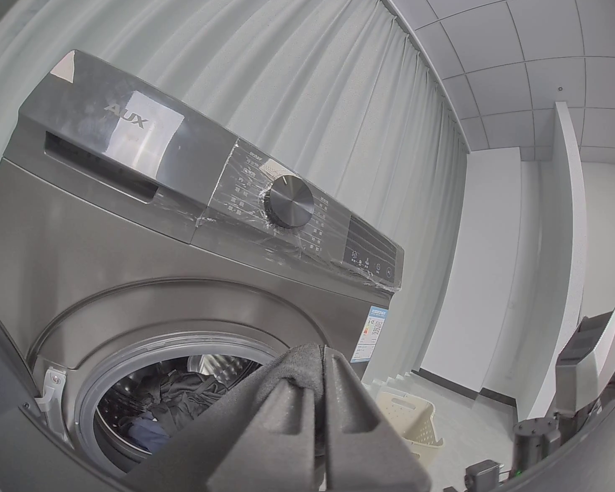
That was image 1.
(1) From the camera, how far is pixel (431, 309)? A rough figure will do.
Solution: approx. 198 centimeters
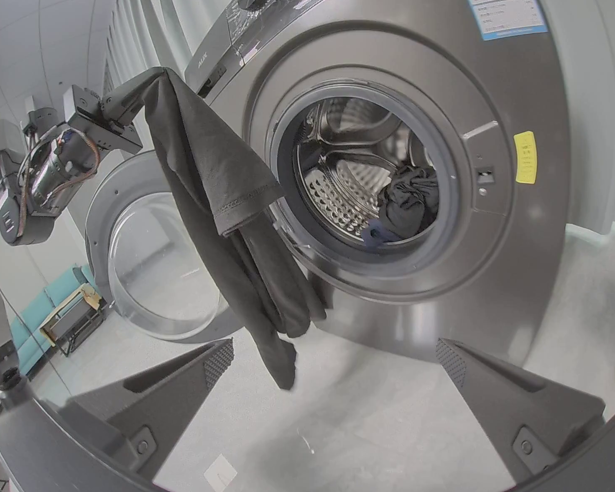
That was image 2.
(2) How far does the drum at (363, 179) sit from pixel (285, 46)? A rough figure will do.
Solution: approx. 44 centimeters
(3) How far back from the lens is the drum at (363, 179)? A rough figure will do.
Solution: approx. 61 centimeters
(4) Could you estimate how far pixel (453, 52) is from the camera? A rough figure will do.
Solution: approx. 13 centimeters
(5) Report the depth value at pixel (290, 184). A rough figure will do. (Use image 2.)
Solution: approx. 42 centimeters
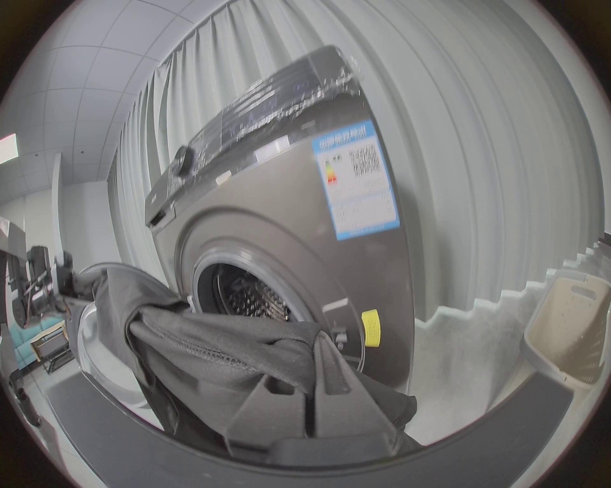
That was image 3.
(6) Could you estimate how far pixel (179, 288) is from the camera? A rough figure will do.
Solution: approx. 37 centimeters
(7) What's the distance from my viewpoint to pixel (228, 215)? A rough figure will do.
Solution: approx. 23 centimeters
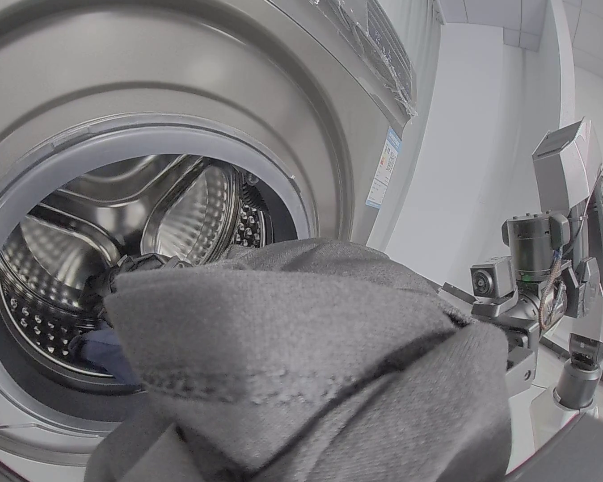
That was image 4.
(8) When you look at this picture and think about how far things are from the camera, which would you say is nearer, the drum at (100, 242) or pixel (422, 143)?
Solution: the drum at (100, 242)
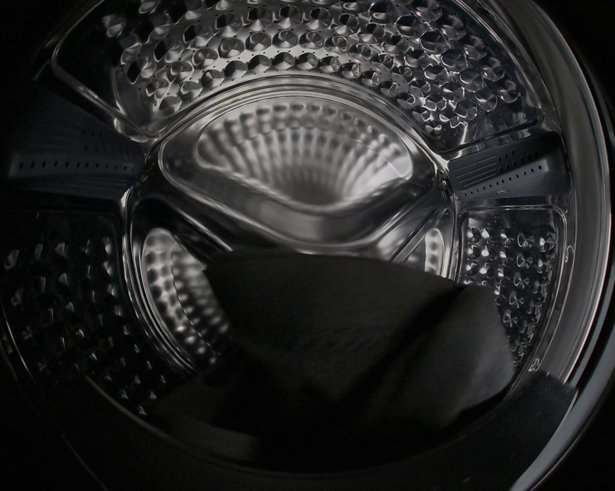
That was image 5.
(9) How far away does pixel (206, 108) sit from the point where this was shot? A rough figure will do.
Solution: approx. 14 centimeters
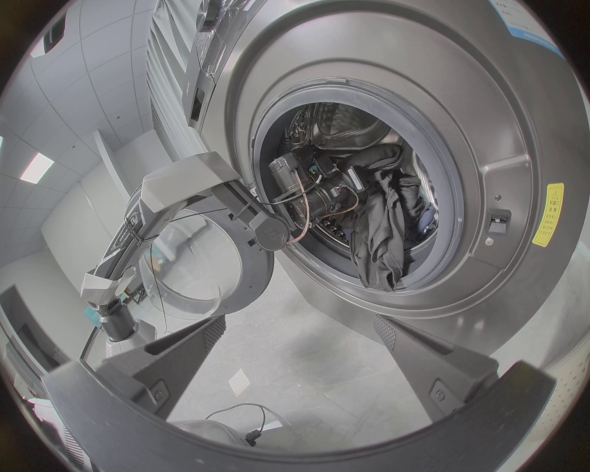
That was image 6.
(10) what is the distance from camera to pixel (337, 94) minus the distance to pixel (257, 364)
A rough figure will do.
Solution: approx. -41 centimeters
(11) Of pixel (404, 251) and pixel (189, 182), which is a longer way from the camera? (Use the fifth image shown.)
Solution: pixel (404, 251)
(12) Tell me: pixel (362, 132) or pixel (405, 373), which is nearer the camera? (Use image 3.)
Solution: pixel (362, 132)
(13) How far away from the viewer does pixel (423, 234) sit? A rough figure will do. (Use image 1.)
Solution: approx. 165 centimeters
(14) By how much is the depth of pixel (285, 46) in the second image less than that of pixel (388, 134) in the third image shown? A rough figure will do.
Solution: 34 centimeters
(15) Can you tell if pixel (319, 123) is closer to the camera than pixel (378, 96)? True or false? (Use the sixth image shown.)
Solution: false
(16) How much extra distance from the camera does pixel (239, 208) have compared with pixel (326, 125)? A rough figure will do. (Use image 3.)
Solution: approx. 7 centimeters
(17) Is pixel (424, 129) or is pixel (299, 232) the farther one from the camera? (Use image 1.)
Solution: pixel (424, 129)
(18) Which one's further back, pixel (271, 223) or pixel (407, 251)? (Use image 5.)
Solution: pixel (407, 251)
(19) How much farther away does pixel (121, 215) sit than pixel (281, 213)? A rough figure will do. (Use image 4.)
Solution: approx. 10 centimeters
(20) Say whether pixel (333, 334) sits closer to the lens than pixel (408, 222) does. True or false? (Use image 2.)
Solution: false
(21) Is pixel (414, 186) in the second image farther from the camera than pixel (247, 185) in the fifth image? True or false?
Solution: true
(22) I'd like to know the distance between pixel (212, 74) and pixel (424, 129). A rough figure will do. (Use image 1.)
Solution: approx. 166 centimeters
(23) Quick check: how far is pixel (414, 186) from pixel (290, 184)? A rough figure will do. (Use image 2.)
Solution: approx. 25 centimeters
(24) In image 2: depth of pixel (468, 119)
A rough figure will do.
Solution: approx. 16 centimeters
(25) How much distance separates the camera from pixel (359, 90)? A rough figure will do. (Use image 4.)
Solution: approx. 20 centimeters
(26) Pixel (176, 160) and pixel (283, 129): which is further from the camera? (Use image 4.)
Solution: pixel (176, 160)
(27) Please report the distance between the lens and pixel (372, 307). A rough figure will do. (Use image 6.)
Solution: approx. 29 centimeters
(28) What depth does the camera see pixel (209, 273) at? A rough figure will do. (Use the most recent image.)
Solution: approx. 41 centimeters
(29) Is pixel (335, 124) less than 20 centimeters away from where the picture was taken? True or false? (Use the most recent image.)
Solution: false
